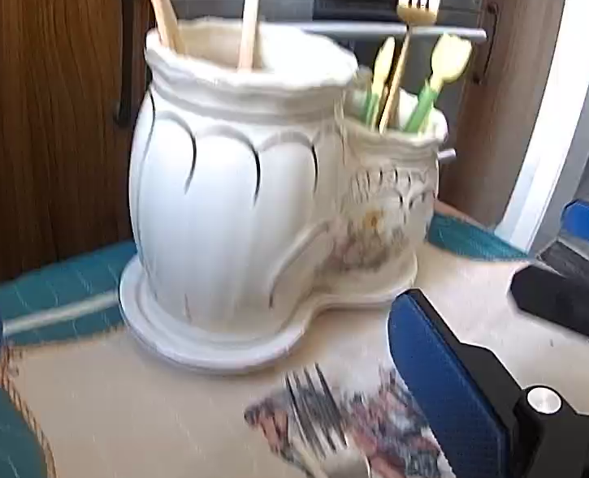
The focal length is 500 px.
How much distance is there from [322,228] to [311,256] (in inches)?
0.55

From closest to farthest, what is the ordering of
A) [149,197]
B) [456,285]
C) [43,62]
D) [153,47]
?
[153,47] < [149,197] < [456,285] < [43,62]

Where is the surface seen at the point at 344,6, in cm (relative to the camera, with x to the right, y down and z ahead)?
(7.1, -28.0, 56.8)

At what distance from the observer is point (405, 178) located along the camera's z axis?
0.242 metres

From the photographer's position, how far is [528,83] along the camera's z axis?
1039 mm

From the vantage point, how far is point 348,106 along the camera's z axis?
11.05 inches

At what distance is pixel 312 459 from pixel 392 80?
0.210m

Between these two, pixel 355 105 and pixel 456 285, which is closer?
pixel 355 105

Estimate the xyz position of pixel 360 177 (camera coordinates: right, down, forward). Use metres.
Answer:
(0.031, -0.028, 0.231)

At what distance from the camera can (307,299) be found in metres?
0.271

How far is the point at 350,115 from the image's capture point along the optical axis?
28.2cm

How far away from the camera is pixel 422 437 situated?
0.766 ft

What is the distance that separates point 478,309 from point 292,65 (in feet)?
0.681

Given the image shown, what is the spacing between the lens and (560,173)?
3.840 feet

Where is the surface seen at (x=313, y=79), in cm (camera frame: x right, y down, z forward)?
(0.8, -5.4, 16.5)

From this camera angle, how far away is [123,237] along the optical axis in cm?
54.7

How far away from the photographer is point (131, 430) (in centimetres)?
20.6

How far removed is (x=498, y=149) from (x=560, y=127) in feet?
0.728

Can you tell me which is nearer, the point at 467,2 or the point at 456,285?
the point at 456,285

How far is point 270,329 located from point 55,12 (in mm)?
326

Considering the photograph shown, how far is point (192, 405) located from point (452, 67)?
0.219 m

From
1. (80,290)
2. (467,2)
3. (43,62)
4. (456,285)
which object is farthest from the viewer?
(467,2)
